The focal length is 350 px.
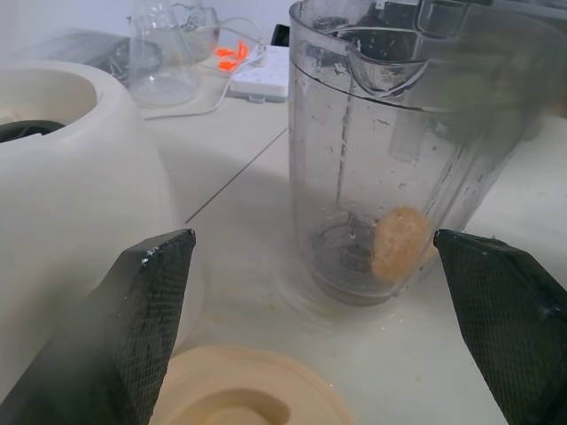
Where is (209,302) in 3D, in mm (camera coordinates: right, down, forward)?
(-51, 63, 248)

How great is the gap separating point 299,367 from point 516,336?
147 mm

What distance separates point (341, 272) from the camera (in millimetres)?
219

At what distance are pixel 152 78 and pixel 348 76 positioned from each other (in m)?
0.448

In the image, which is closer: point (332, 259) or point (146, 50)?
point (332, 259)

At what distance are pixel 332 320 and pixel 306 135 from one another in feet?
0.438

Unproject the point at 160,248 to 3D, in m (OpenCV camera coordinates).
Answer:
(-0.027, 0.008, 0.077)

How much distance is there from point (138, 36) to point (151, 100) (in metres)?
0.082

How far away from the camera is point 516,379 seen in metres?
0.067

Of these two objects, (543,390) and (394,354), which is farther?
(394,354)

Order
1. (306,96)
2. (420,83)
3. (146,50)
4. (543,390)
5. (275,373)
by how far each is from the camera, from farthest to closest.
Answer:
(146,50) > (275,373) > (306,96) > (420,83) > (543,390)

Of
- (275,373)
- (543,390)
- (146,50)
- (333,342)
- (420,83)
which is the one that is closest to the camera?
(543,390)

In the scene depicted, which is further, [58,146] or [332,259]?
[332,259]

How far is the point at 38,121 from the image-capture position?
17.6cm

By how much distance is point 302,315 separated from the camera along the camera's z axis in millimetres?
244

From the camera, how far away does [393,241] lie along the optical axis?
0.187 meters

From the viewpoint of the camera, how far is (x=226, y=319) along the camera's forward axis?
9.36 inches

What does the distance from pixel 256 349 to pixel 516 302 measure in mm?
180

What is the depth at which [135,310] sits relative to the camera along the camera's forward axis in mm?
63

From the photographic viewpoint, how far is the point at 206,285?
10.19 inches

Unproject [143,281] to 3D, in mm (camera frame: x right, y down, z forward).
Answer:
(-26, 13, 67)

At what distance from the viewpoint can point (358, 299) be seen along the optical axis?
240 mm

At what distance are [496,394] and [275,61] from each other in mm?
578
